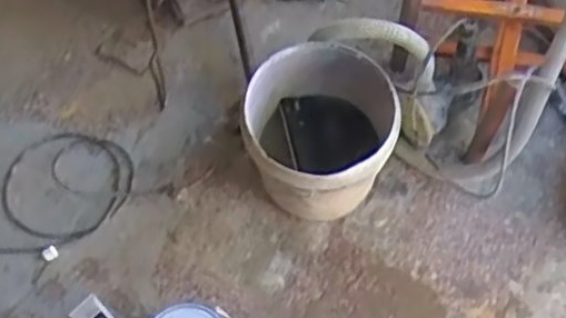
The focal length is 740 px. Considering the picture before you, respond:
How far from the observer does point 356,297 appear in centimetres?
135.0

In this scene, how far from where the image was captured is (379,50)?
1598 millimetres

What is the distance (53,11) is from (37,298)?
25.60 inches

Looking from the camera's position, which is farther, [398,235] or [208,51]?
[208,51]

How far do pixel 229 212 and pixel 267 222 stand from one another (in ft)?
0.27

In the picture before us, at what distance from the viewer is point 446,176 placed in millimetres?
1388

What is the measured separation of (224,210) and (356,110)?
12.67 inches

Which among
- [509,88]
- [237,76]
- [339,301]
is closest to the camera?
[509,88]

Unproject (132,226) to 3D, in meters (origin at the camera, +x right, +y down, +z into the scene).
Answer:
(-0.283, 0.128, 1.410)

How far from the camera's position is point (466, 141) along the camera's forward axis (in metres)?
1.48

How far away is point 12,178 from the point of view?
1483mm

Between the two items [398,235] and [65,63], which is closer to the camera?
[398,235]

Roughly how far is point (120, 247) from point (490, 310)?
2.306 feet

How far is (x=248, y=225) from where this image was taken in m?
1.41

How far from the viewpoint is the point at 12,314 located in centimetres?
138.3

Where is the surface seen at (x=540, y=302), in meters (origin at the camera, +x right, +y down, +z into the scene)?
(0.477, 0.266, 1.330)

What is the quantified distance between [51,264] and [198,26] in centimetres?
56.2

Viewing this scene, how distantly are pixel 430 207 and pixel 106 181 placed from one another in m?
0.64

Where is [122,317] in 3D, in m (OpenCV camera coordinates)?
(-0.295, 0.293, 1.363)

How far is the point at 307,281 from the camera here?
4.490 ft

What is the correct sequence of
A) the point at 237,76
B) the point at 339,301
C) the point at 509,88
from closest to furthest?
the point at 509,88 < the point at 339,301 < the point at 237,76

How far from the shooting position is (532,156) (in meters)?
1.44

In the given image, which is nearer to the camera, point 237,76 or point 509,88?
point 509,88
